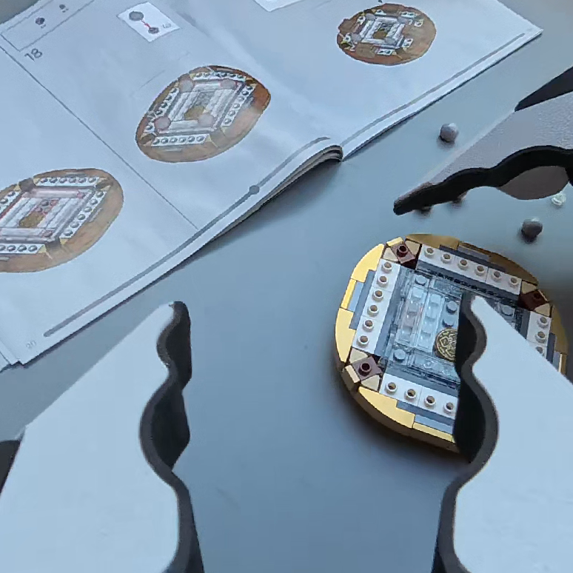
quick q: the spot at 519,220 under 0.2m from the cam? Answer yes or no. No.
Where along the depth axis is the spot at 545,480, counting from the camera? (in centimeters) The spot at 545,480 sits about 7.8cm away.
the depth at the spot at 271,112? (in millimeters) I'd estimate 311mm.
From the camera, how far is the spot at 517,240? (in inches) Roughly 12.0in from the viewpoint.
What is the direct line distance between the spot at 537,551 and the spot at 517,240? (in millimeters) The distance is about 259mm.
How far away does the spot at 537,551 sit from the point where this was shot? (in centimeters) I'd estimate 6.7cm.
